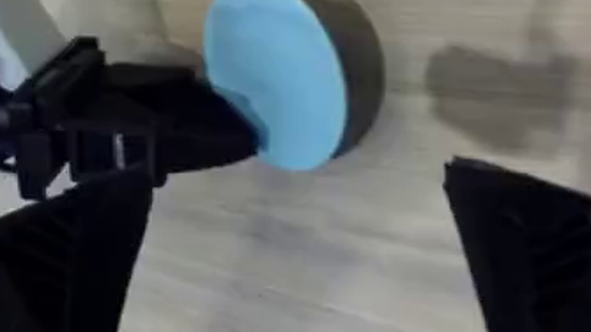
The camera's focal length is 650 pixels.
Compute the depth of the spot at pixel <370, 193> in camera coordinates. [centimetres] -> 37.9 centimetres
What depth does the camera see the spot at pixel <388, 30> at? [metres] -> 0.344 metres
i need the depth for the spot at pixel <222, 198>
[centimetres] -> 44.1 centimetres
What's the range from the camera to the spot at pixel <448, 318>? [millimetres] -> 377 millimetres
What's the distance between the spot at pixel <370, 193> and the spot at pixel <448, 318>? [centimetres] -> 8.4 centimetres
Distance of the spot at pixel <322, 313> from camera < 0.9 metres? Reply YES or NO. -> YES
